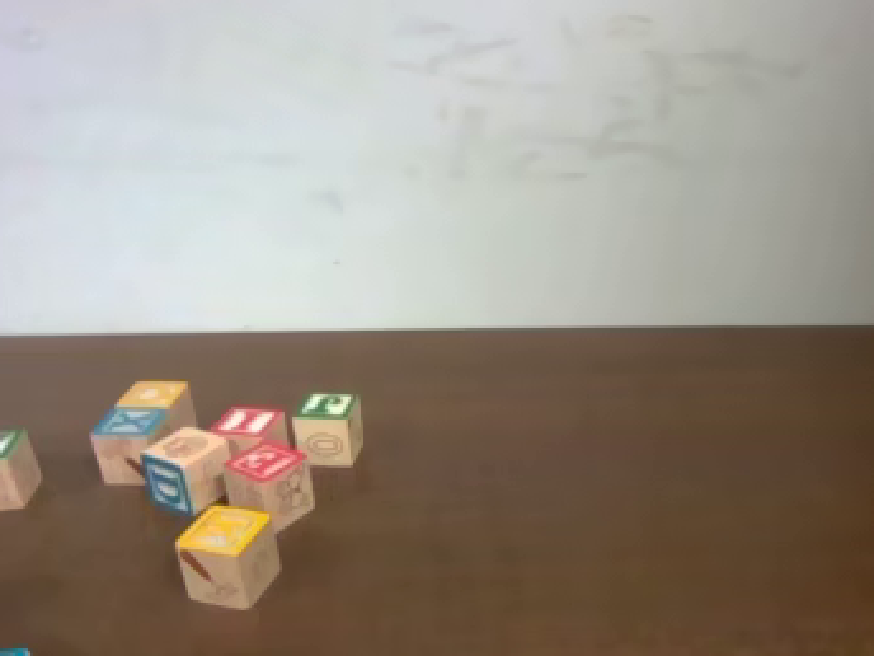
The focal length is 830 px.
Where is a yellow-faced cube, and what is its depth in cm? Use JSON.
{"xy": [227, 545], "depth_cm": 34.9}
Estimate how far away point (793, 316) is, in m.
0.645
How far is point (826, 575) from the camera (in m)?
0.385
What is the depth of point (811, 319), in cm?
64.7
